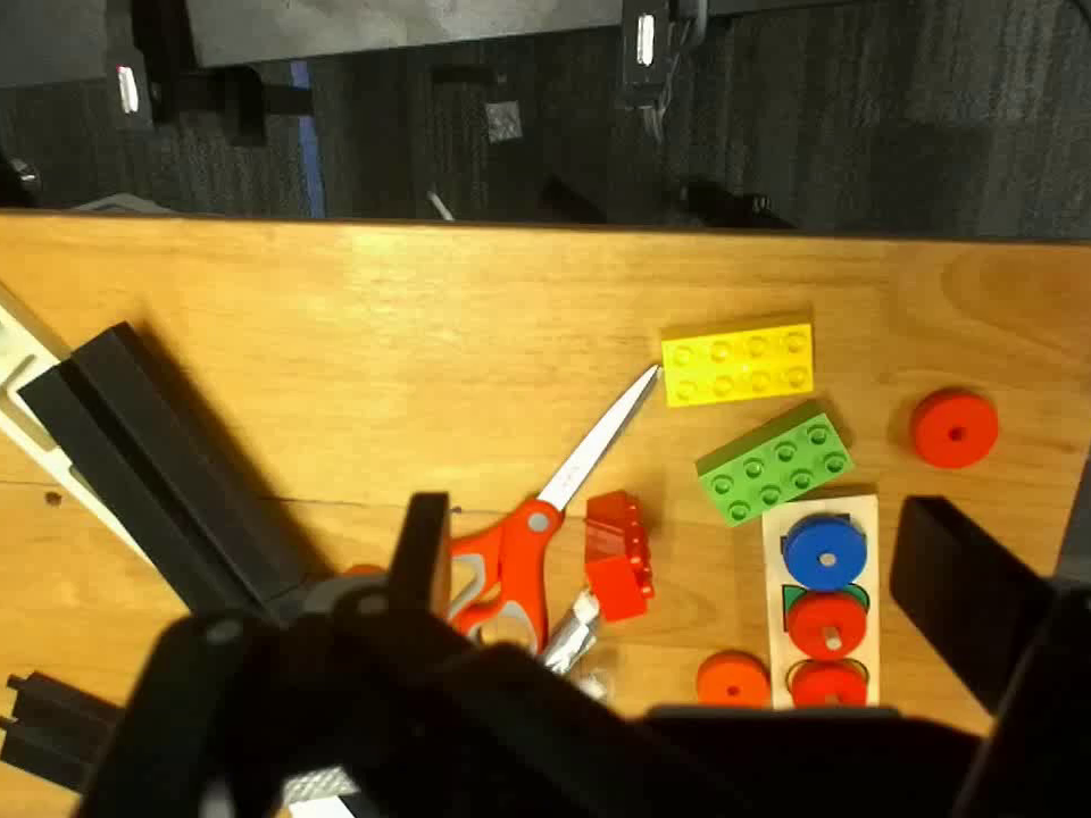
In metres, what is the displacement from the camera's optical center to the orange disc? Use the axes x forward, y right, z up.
(0.440, 0.112, -0.140)
